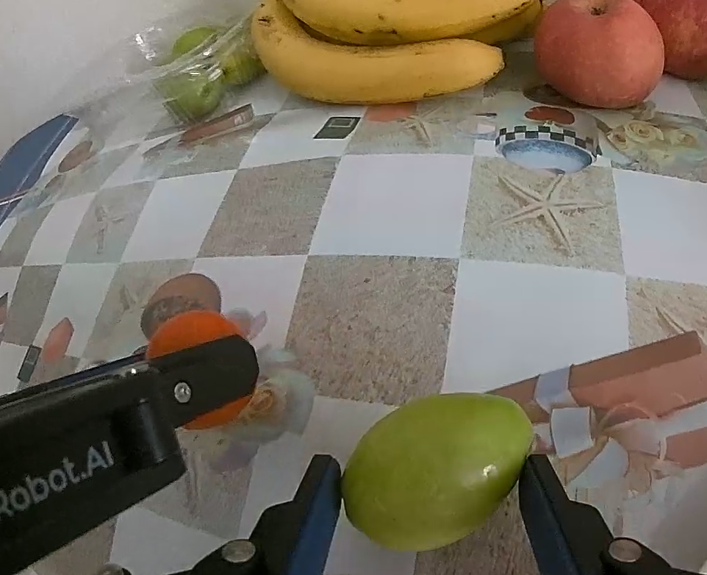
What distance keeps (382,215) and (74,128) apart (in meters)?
0.45

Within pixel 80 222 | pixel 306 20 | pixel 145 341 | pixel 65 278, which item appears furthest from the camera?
pixel 80 222

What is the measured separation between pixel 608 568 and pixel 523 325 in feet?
0.34

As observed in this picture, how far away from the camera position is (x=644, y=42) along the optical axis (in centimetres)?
16.7

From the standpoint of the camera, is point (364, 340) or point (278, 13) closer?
point (364, 340)

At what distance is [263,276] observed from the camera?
20.5 centimetres

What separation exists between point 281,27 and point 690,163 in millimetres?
255

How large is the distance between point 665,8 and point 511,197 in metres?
0.18

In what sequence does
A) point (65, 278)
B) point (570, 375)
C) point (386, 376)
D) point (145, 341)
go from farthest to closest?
point (65, 278) → point (145, 341) → point (386, 376) → point (570, 375)

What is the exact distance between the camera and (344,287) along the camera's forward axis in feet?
0.62

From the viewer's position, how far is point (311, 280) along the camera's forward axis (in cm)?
19.5

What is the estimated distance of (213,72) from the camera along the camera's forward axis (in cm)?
28.4

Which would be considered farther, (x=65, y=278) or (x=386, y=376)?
(x=65, y=278)

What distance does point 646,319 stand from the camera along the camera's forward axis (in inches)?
5.60

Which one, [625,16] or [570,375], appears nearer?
[570,375]

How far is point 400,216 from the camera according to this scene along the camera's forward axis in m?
0.20

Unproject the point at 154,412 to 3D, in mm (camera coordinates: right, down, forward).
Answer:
(-32, 18, 65)

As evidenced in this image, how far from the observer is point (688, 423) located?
0.12 metres

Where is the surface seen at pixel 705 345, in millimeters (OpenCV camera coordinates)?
(130, 18, 129)

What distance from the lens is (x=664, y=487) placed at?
11.1cm

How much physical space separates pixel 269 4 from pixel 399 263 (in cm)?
21.6

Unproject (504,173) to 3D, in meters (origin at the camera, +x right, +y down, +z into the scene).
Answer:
(0.068, -0.054, 0.197)

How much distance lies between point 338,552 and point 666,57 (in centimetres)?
31.6
